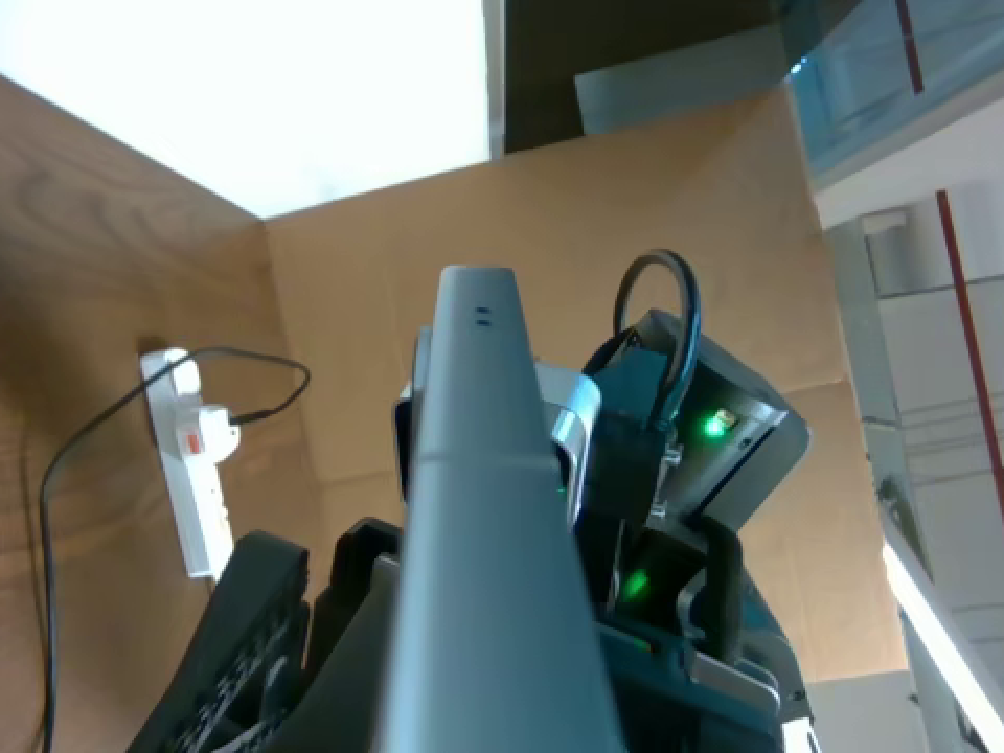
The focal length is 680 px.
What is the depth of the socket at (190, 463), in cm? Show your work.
True size ≈ 6.2 cm
Opposite edges: (162, 470), (231, 454)
Apparent size = sqrt((231 - 162)^2 + (470 - 454)^2) = 71 px
Depth = focal length * true size / apparent size = 680 * 6.2 / 71 = 59.4 cm
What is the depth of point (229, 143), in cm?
72.5
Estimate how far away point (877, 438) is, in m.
3.000
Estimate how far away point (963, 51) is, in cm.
233.8
